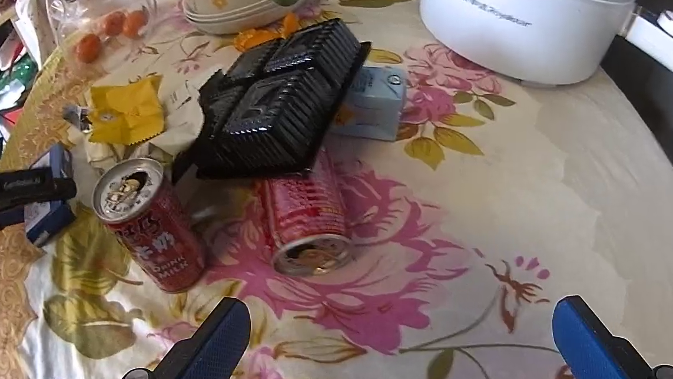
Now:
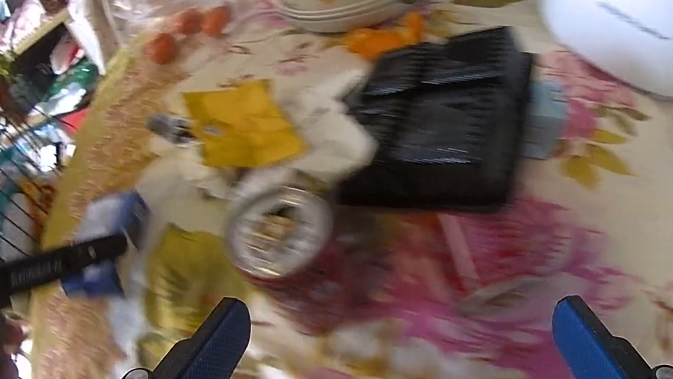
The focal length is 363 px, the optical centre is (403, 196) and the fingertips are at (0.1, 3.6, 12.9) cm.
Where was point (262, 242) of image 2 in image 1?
[117, 198]
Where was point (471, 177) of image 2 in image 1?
[273, 144]
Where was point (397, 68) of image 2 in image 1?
[251, 60]
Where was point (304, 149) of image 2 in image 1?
[165, 129]
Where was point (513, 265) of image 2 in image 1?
[311, 224]
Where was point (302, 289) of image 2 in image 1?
[144, 236]
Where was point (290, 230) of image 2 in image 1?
[138, 190]
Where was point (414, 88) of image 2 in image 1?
[255, 76]
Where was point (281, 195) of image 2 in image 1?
[138, 164]
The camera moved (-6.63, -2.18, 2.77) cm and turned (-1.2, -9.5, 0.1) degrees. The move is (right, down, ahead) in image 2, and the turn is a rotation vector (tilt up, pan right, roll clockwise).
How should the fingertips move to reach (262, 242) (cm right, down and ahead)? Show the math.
Same point in image 1: (117, 198)
Lens distortion: too large to triangulate
Depth by eye ~ 14.5 cm
Right of the camera ~ -6.0 cm
Down from the camera ~ 1.9 cm
Offset = (right, down, depth) - fingertips = (-6.0, 1.9, 14.5) - (0.1, 3.6, 12.9) = (-6.1, -1.7, 1.6) cm
If I closed now, would that point be between the fingertips? no
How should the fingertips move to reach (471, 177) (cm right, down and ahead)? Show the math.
Same point in image 1: (273, 144)
Lens distortion: small
Without the rotation = (273, 144) rotated by (1.2, 9.5, -0.1) degrees = (337, 139)
Shift in x = 337 - 471 = -134 px
Pixels from centre = 337 - 403 = -66 px
Depth = (focal length * move right - pixels from centre * move ahead) / shift = (363 * (-6.63) - (-66) * 2.77) / (-134) = (-2406.69 - (-182.82)) / (-134) = -2223.87 / (-134) = 16.6 cm
Right of the camera = (x - centre x) * depth / focal length = (471 - 403) * 16.6 / 363 = 3.1 cm
Down from the camera = (y - centre y) * depth / focal length = (177 - 196) * 16.6 / 363 = -0.9 cm
Offset = (right, down, depth) - fingertips = (3.1, -0.9, 16.6) - (0.1, 3.6, 12.9) = (3.0, -4.5, 3.7) cm
If I closed now, would that point be between the fingertips? no
